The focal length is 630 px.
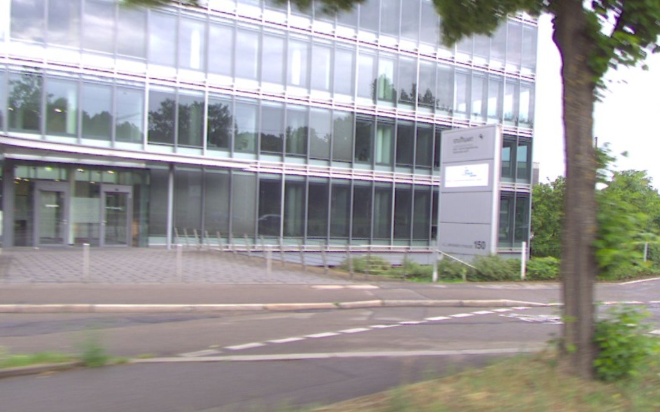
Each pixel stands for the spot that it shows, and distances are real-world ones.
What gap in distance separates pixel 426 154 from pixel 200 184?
1431cm

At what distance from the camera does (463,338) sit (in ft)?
29.0

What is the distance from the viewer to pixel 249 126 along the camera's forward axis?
32107 mm

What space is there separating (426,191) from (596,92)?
106ft

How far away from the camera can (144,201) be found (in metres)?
28.2

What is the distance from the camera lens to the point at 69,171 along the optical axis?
1073 inches

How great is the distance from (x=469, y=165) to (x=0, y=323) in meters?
15.2

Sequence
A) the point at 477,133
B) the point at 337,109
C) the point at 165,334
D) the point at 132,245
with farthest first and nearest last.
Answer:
the point at 337,109, the point at 132,245, the point at 477,133, the point at 165,334

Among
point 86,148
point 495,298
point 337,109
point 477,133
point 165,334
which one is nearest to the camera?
point 165,334

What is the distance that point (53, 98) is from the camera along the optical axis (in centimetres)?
3075

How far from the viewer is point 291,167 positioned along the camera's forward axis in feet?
107

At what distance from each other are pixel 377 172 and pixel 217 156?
10774 millimetres

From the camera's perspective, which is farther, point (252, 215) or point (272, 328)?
point (252, 215)

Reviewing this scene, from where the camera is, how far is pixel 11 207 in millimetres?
24476

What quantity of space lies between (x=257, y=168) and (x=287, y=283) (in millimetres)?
16838

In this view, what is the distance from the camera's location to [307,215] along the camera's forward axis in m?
38.2

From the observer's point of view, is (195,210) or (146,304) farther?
(195,210)

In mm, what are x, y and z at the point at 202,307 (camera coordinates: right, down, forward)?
(-2524, 1919, 12265)

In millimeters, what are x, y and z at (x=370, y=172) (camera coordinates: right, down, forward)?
(2167, -1751, 34976)

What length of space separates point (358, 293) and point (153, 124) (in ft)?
59.3

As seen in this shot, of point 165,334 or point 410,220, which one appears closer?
point 165,334

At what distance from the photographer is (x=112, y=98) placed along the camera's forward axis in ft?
90.2

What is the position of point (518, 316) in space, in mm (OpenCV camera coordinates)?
(3292, 1866, 11143)
